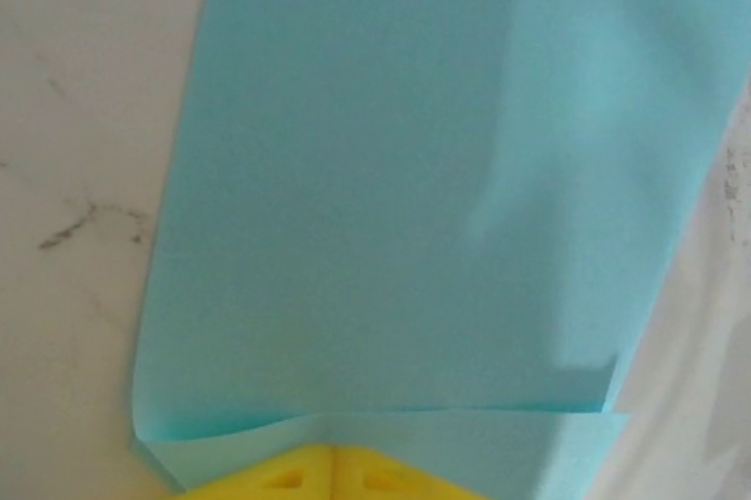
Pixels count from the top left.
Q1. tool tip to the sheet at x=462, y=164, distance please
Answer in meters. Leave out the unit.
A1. 0.049

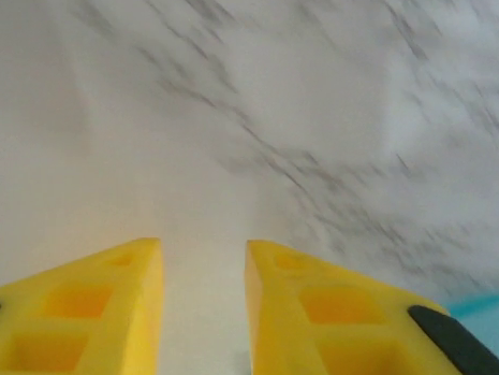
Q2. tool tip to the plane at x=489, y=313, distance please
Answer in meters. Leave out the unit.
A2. 0.113

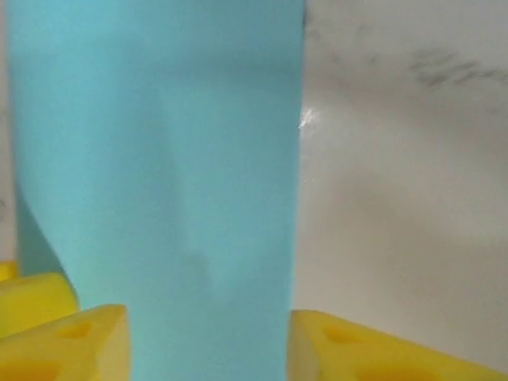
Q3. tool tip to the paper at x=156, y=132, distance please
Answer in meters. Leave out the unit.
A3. 0.063

